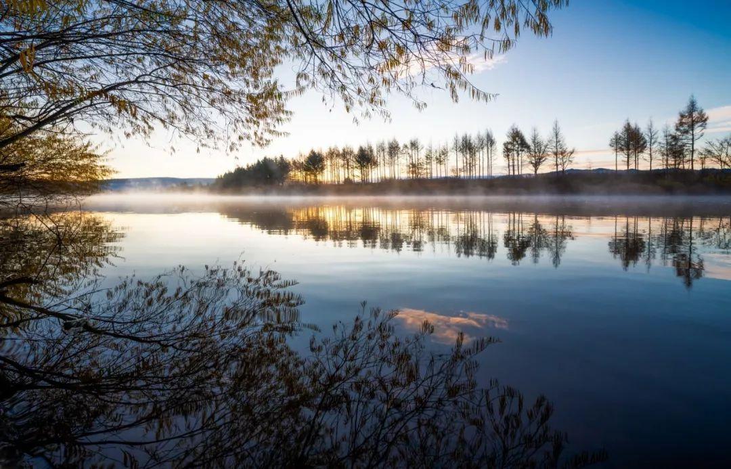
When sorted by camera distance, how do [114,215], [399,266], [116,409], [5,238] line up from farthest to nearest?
1. [114,215]
2. [5,238]
3. [399,266]
4. [116,409]

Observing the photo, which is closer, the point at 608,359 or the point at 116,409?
the point at 116,409

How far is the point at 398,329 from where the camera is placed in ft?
18.5

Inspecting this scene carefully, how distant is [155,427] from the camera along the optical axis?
325cm

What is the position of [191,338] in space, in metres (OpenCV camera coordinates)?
(-2.55, 1.53, 5.17)

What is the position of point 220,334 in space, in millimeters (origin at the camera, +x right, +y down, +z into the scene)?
(-2196, 1515, 5328)

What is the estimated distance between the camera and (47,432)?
10.1 ft

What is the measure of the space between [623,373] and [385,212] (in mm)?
28964

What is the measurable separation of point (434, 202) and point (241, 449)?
169 ft

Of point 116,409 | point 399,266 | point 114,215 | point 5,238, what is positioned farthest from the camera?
point 114,215

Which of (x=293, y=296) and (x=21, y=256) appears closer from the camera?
(x=293, y=296)

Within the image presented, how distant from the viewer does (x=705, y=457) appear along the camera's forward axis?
292 cm

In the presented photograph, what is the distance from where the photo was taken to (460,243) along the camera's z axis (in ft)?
46.9

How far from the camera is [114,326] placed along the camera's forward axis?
5633 mm

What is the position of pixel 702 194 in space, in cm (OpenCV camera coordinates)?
(5280, -625, 5512)

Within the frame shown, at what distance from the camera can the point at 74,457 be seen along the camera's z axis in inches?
112

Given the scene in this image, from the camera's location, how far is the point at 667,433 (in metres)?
3.20

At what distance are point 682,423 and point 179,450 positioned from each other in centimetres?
455

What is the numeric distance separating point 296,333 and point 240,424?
89.6 inches

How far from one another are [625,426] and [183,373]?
15.3 ft

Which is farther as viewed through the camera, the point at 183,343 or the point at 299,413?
the point at 183,343

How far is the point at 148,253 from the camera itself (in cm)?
1291

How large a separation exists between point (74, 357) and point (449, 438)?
15.4 feet
